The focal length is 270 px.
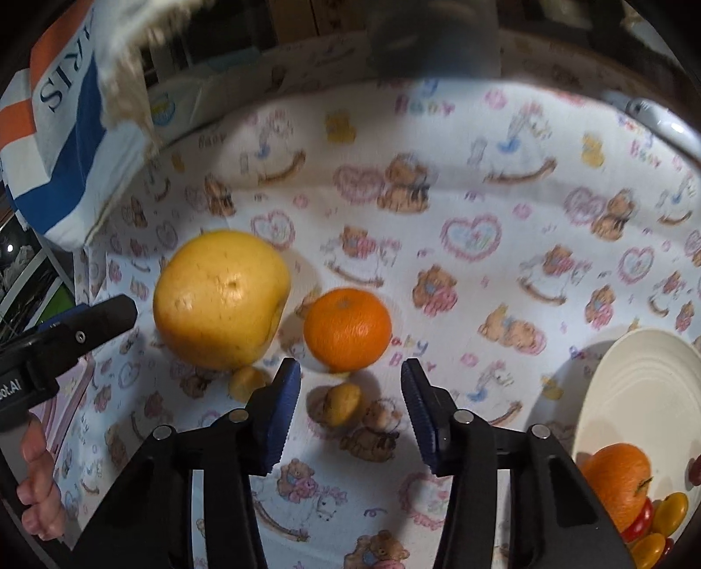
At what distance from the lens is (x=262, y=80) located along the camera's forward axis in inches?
6.86

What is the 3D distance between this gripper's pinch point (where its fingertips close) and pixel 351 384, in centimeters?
0.9

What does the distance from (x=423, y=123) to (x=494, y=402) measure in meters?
0.15

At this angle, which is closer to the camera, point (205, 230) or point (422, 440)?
point (422, 440)

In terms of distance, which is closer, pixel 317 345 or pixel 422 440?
pixel 422 440

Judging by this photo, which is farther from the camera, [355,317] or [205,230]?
[205,230]

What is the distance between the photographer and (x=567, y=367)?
12.5 centimetres

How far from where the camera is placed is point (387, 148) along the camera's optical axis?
0.12 meters

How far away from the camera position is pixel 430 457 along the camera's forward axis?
0.07m

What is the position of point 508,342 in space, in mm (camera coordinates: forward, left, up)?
(150, -101, -30)

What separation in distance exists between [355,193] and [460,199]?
0.193 ft

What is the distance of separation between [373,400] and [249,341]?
7.6 cm

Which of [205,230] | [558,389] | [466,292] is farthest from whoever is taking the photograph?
[205,230]

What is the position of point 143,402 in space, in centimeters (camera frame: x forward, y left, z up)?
(15.7, 16.9, -8.7)

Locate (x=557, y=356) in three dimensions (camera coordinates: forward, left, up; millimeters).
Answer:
(133, -134, -39)

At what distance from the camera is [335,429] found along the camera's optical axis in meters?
0.13

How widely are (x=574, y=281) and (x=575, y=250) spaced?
0.03 metres

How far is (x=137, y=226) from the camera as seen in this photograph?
0.22m

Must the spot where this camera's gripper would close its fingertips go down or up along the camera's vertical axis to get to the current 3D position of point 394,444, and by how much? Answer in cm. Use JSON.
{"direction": "down", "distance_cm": 4.0}

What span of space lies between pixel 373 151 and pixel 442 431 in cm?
12.5

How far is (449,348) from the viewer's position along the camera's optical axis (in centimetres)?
15.7

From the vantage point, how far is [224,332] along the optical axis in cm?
12.4

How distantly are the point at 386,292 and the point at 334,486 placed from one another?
0.413 feet

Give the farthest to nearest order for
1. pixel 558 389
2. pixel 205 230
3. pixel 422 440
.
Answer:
pixel 205 230 > pixel 558 389 > pixel 422 440

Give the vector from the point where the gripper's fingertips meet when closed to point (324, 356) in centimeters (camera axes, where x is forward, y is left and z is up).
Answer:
(1.1, 1.5, 0.4)

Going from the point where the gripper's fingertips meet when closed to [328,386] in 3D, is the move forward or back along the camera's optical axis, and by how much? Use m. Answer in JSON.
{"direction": "forward", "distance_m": 0.025}

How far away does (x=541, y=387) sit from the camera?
12.3 centimetres
